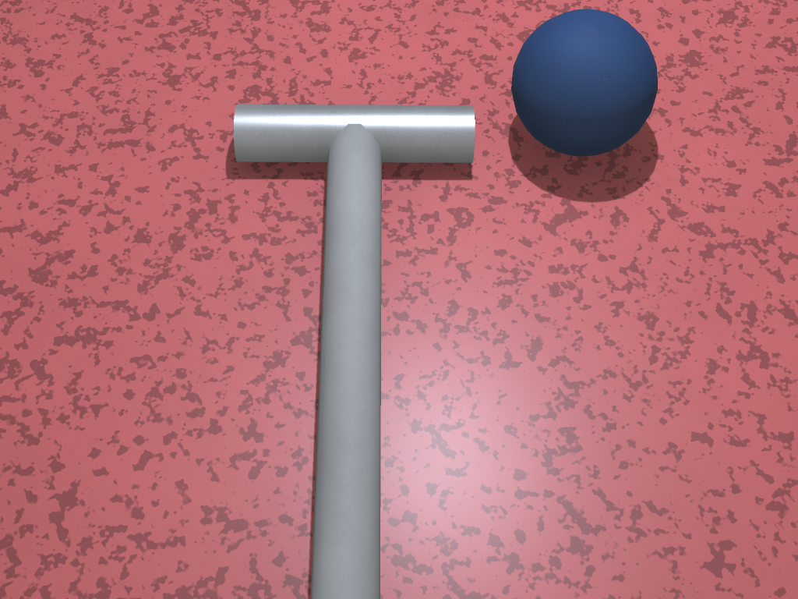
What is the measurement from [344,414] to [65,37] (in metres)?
0.28

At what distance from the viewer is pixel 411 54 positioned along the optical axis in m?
0.62

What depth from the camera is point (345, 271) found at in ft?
1.68

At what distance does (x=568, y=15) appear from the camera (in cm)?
54.8

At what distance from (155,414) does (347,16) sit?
24.9 centimetres

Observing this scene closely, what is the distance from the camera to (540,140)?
0.56 m

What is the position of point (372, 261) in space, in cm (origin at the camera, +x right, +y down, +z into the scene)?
(-1.1, -1.6, 51.8)

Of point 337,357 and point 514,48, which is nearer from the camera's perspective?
point 337,357

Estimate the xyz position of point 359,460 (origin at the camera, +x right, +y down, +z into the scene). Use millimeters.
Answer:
(-15, 60, 460)

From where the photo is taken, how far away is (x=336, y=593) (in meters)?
0.43

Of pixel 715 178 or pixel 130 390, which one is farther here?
pixel 715 178

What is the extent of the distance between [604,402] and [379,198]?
0.13m

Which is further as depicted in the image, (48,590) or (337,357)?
(337,357)

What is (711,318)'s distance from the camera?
0.53 metres

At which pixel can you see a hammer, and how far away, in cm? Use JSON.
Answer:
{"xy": [351, 303], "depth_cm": 50.1}

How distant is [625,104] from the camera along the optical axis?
538 mm

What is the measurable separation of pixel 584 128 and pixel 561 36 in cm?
4.2

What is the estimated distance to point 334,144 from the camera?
1.827 feet
